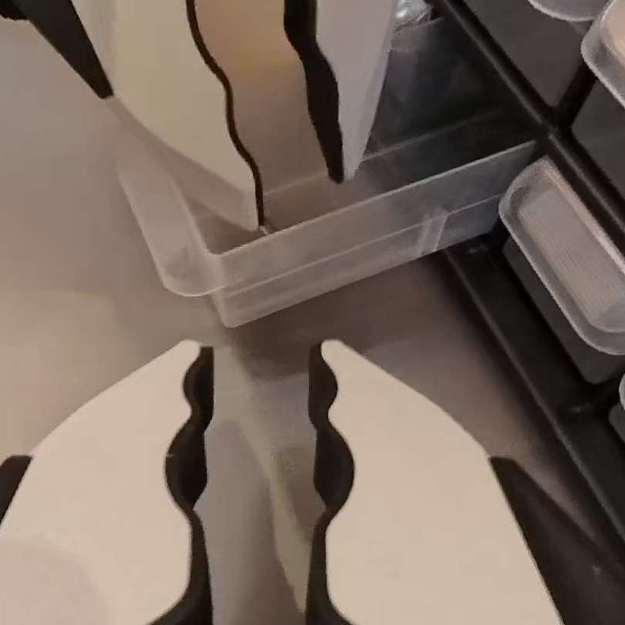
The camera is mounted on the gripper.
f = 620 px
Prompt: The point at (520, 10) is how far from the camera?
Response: Around 17.3 cm.

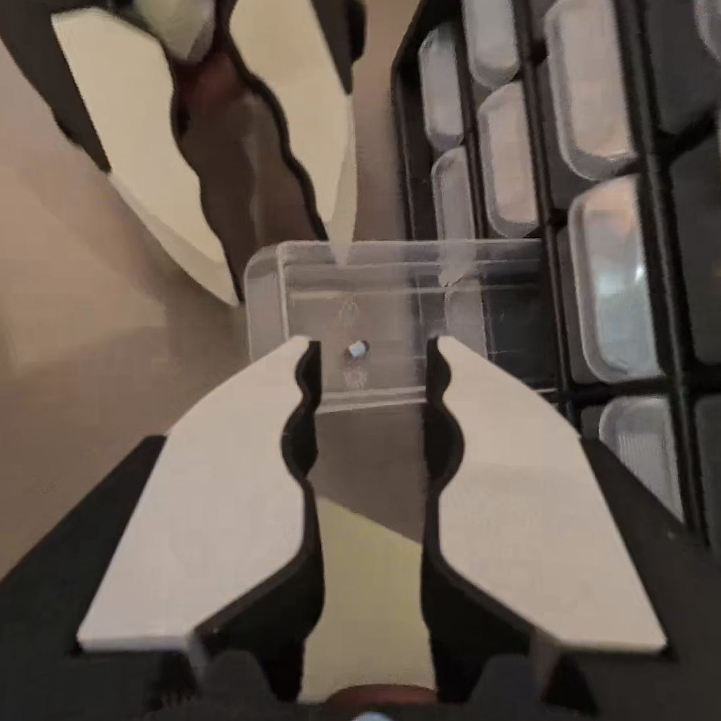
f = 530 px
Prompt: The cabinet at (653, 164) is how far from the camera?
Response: Around 13.8 cm.

